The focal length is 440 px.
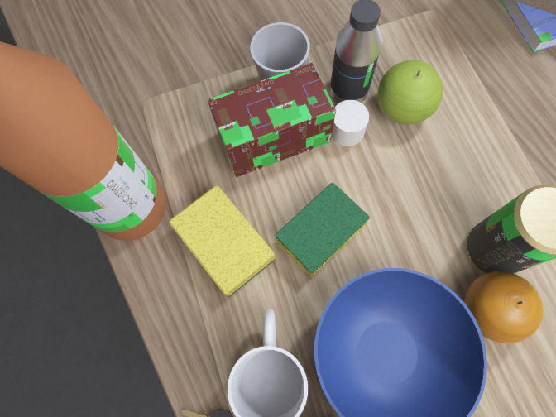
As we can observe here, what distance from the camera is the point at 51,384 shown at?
3.524 ft

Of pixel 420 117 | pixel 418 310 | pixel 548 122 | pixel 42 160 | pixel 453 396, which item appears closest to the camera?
pixel 42 160

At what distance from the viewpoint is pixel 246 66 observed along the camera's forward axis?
0.598 m

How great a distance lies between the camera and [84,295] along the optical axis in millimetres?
1140

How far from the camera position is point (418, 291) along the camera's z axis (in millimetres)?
460

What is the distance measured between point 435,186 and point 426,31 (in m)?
0.231

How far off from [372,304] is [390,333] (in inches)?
1.40

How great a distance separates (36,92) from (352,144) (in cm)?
36.0

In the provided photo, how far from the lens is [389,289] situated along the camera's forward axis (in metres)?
0.469

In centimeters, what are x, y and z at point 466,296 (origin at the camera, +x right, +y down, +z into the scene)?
(19.9, 9.3, 46.0)

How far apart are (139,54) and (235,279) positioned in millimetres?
353

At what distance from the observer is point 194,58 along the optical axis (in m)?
0.605

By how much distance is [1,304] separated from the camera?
1140 millimetres

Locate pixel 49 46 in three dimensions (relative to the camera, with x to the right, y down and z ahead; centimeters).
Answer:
(-32.2, -22.8, 61.8)

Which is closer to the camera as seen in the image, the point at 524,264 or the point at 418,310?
the point at 524,264

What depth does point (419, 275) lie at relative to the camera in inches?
17.16

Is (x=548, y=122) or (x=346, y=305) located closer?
(x=346, y=305)
